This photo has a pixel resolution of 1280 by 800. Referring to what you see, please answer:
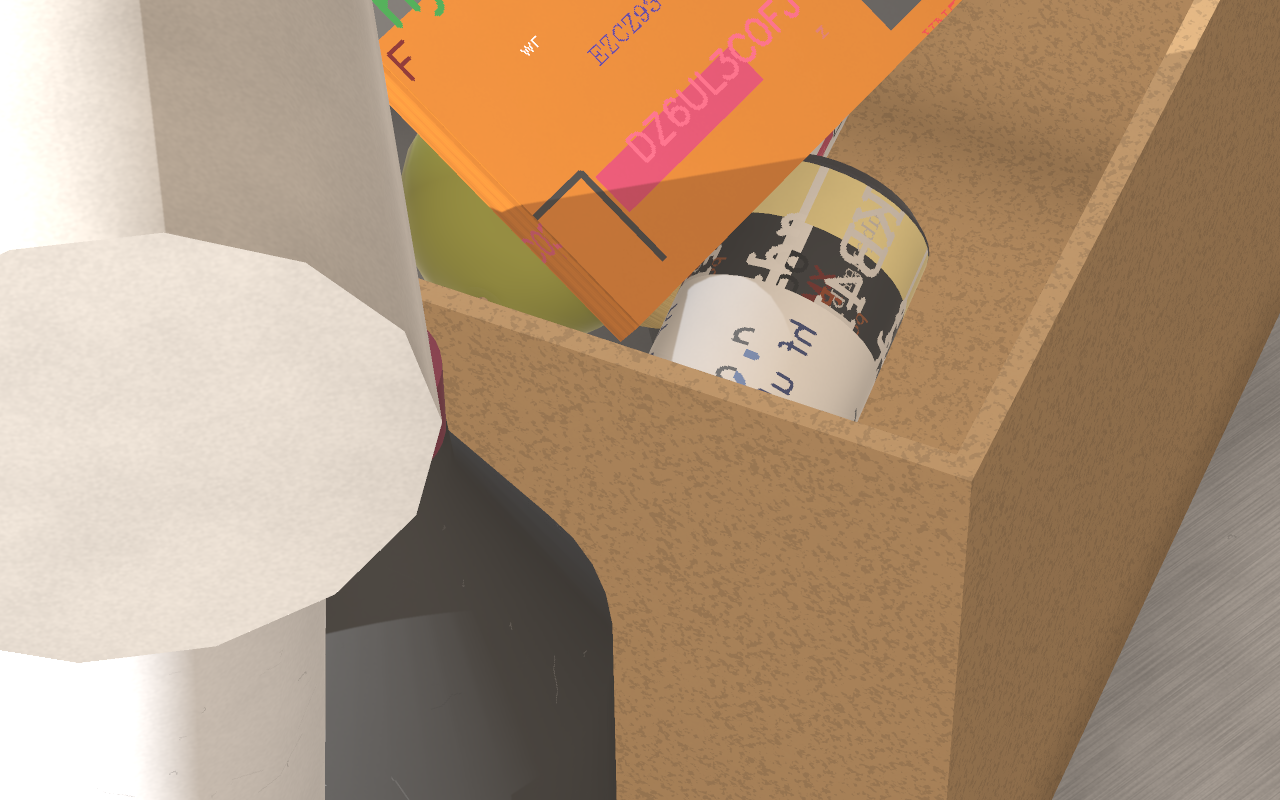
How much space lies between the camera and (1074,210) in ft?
3.86

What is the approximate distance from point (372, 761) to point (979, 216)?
0.46 meters

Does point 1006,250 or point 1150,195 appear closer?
point 1150,195

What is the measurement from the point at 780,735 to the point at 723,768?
0.02 meters

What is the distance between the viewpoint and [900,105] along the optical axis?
119.7 centimetres

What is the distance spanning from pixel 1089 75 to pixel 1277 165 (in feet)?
0.33

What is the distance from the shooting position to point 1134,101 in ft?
3.79

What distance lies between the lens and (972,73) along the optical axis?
1176 millimetres

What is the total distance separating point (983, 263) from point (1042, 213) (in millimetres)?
26

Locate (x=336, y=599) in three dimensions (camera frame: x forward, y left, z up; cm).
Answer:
(74.2, 5.5, -3.6)

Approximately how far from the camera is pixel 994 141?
119.2 centimetres

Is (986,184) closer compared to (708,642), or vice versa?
(708,642)

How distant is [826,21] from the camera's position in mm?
976

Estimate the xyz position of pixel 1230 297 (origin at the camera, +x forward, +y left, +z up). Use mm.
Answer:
(1064, -152, 26)

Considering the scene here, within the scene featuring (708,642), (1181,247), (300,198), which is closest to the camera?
(300,198)

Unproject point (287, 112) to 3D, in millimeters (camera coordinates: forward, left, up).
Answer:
(505, 43, 35)

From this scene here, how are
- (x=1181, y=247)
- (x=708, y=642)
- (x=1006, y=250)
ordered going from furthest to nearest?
(x=1006, y=250) → (x=1181, y=247) → (x=708, y=642)

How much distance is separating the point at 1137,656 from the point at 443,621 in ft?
1.21

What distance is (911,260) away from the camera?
39.79 inches

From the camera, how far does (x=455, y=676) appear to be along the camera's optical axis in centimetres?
75.1

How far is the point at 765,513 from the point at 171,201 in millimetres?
391

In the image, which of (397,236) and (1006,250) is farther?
(1006,250)

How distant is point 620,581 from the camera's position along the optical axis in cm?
90.3
